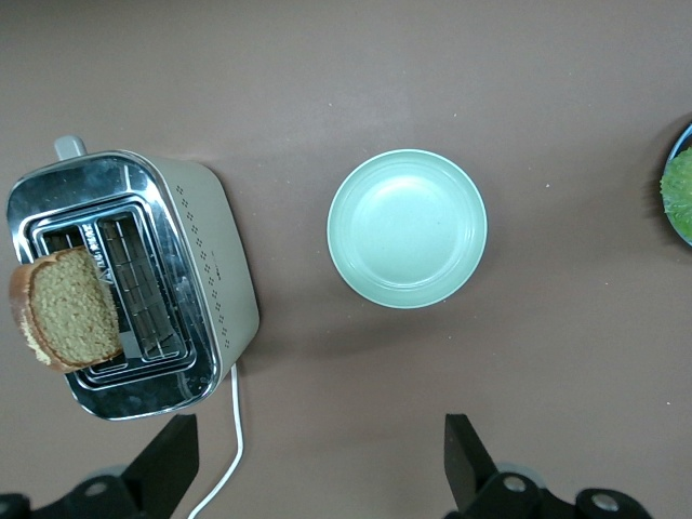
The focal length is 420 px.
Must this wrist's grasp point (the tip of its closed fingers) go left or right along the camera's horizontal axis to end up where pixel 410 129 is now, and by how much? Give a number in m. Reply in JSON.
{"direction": "right", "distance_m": 0.087}

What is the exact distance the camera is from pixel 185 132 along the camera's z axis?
1.749ft

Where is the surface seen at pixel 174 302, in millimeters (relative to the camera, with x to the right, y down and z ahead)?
(-161, 35, 384)

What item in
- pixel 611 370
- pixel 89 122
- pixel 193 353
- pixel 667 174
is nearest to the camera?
pixel 193 353

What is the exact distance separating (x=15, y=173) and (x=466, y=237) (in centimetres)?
59.6

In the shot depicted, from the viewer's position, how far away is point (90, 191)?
36.3 cm

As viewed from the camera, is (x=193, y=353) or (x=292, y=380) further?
(x=292, y=380)

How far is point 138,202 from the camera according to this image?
365 millimetres

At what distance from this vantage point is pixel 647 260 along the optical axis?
54.4 centimetres

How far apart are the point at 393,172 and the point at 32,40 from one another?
477 millimetres

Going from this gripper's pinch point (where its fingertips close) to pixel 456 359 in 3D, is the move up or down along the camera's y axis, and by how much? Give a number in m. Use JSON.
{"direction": "down", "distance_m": 0.069}

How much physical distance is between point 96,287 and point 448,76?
458mm

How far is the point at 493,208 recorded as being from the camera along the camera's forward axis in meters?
0.539

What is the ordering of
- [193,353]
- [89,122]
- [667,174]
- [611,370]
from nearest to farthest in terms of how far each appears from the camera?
[193,353], [667,174], [89,122], [611,370]

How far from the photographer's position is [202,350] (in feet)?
1.288

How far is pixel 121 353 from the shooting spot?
0.405 m

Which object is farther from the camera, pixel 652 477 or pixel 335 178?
pixel 652 477

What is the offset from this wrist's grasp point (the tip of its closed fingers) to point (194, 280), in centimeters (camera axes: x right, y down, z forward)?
(-13.2, -4.7, 21.8)

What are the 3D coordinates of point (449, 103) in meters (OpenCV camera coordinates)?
(0.124, -0.200, 0.519)

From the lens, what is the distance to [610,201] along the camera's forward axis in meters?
0.533

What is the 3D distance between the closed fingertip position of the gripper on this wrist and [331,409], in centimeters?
45.3

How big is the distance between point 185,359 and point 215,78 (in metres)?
0.347

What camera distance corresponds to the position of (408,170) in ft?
1.714

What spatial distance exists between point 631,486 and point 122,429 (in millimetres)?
744

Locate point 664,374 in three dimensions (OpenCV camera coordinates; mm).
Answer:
(433, 152, 571)

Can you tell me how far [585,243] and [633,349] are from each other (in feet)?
0.542

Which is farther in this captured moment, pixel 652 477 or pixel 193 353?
pixel 652 477
